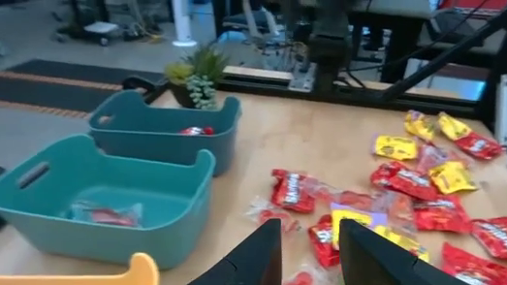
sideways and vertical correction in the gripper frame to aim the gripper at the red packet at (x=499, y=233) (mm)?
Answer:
You'd move 261 millimetres to the right and 147 millimetres down.
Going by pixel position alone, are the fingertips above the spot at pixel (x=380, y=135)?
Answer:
No.
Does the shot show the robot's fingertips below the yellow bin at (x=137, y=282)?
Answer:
No.
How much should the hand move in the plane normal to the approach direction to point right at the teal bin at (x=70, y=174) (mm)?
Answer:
The in-plane displacement from the gripper axis to the teal bin at (x=70, y=174) amounts to 288 millimetres to the left and 77 millimetres down.
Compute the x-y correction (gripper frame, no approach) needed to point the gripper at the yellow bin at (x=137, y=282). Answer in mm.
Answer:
To center the yellow bin at (x=137, y=282) on the tool axis, the gripper moves 138 millimetres to the left and 119 millimetres down.
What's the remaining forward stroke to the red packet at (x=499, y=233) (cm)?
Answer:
I'd say 25.5 centimetres.
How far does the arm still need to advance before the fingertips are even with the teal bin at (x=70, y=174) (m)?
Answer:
0.276 metres more.
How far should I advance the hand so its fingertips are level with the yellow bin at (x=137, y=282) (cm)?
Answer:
Around 12.2 centimetres forward.
